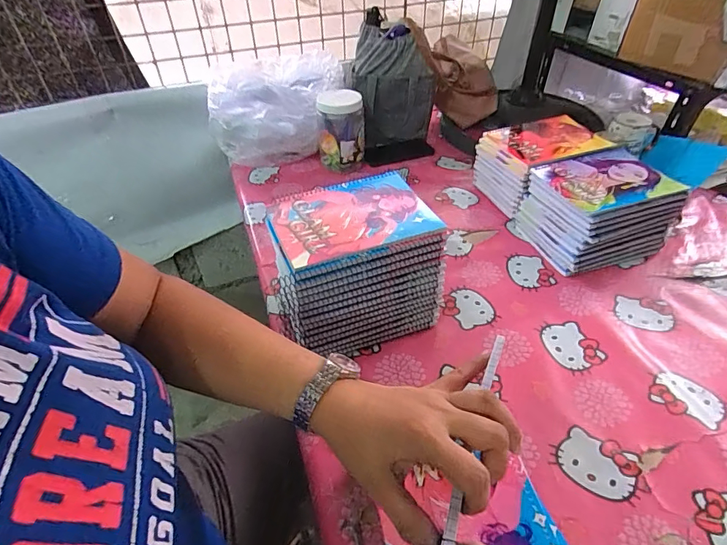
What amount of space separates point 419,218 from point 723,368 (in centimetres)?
45.3

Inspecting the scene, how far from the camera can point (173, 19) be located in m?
0.889

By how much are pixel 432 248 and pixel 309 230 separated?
0.157m

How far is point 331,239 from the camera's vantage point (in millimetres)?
519

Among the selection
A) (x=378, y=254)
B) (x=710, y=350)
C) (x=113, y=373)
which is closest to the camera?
(x=113, y=373)

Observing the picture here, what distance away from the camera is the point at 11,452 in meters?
0.200

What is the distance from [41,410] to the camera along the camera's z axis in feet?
0.705

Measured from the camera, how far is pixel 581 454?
1.592 feet

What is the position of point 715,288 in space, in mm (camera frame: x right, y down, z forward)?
(555, 25, 670)

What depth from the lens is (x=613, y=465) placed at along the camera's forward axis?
1.553 feet

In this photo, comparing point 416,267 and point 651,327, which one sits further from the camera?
point 651,327

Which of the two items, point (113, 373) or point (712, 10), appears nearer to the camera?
point (113, 373)

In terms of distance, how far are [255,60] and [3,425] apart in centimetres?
95.7

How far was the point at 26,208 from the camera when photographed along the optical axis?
263mm

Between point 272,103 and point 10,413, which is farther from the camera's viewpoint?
point 272,103

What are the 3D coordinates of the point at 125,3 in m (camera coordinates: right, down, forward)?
(-0.476, -0.538, 0.851)

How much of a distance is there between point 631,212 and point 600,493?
16.26 inches

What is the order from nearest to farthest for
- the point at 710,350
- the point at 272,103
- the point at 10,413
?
the point at 10,413 < the point at 710,350 < the point at 272,103

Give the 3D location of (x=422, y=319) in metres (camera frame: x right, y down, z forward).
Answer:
(0.084, 0.068, 0.610)

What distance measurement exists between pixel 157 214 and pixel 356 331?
0.673 meters

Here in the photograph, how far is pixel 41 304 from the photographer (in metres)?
0.249

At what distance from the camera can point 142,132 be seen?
949 mm

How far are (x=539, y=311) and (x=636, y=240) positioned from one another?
0.215 m
